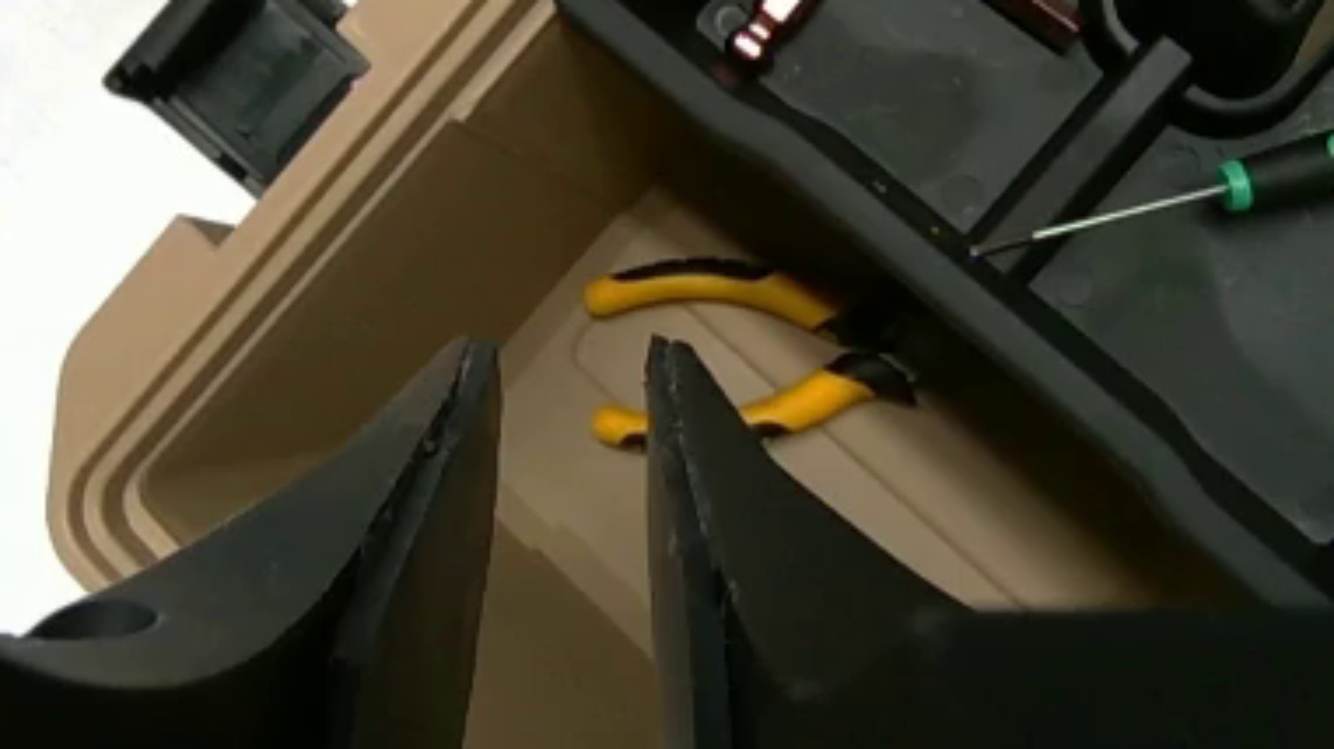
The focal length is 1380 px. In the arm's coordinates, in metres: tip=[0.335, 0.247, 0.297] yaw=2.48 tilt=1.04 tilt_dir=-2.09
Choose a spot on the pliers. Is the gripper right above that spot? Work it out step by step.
Pliers: at (863, 372)
Where the gripper would land: (819, 400)
Error right in the picture ≈ 0.013 m
Error up in the picture ≈ 0.008 m
Picture right, in the arm's axes = (cos(yaw), sin(yaw)) = (cos(2.48), sin(2.48)) = (-0.789, 0.614)
Picture up, in the arm's axes = (-sin(yaw), cos(yaw)) = (-0.614, -0.789)
Move = error right · picture right + error up · picture up = 0.013 · (-0.789, 0.614) + 0.008 · (-0.614, -0.789) = (-0.015, 0.002) m
Goal = tip + move = (0.335, 0.247) + (-0.015, 0.002) = (0.320, 0.249) m
Distance to move = √((-0.015)² + 0.002²) = 0.015 m
Lined up (within 0.02 m)? 0.015 < 0.02, so yes
